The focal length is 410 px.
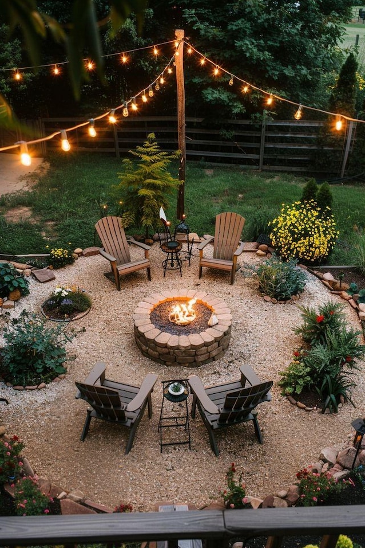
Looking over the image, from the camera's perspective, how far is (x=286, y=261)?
6.88m

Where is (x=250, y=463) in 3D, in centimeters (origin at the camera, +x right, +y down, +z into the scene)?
(62, 171, 372)

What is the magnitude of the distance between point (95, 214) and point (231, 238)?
3418 millimetres

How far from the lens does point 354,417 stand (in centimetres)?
416

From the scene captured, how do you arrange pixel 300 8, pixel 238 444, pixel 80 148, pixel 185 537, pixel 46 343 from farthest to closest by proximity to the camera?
pixel 80 148 → pixel 300 8 → pixel 46 343 → pixel 238 444 → pixel 185 537

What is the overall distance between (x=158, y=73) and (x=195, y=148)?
2452 millimetres

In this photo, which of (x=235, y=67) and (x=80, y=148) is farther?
(x=80, y=148)

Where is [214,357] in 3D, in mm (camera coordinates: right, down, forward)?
(392, 1010, 4984)

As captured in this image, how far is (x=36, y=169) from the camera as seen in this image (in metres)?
11.8

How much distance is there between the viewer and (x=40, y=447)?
3838 millimetres

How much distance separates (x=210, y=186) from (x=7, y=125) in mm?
10109

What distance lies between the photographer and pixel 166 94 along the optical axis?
42.8 ft

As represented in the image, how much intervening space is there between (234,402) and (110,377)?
5.60ft

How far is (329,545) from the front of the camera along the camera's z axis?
1.14m

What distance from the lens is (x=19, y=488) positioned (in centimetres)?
305

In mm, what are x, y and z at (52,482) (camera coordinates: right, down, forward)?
(-1100, 1770, 3486)

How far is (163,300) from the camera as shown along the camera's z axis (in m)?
5.57

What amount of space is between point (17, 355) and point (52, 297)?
4.65ft

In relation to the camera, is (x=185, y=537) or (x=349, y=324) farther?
(x=349, y=324)

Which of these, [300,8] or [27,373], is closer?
[27,373]

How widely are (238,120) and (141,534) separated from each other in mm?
12112

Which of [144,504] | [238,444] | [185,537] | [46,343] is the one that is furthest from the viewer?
[46,343]

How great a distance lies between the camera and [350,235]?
7.88 metres
